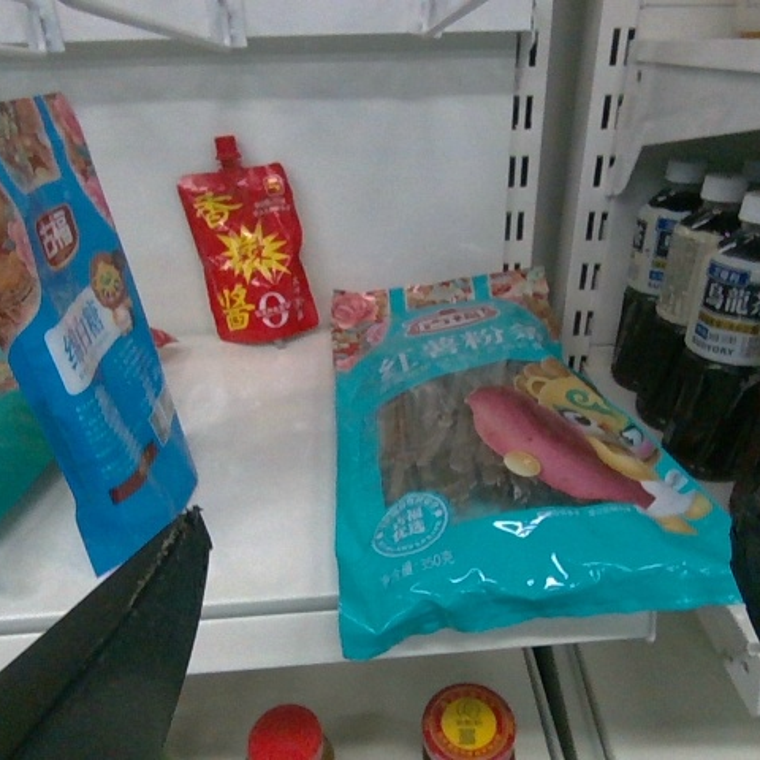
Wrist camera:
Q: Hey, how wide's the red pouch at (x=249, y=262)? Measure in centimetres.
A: Probably around 9.1 centimetres.
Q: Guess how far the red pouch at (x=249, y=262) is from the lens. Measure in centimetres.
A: Close to 56.0 centimetres.
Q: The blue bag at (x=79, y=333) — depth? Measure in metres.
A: 0.303 metres, roughly.
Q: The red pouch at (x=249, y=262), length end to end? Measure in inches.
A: About 6.9 inches.
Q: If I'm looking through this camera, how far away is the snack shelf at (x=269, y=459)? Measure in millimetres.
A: The depth is 428 millimetres.
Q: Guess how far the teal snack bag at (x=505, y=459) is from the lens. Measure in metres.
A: It's 0.347 metres away.
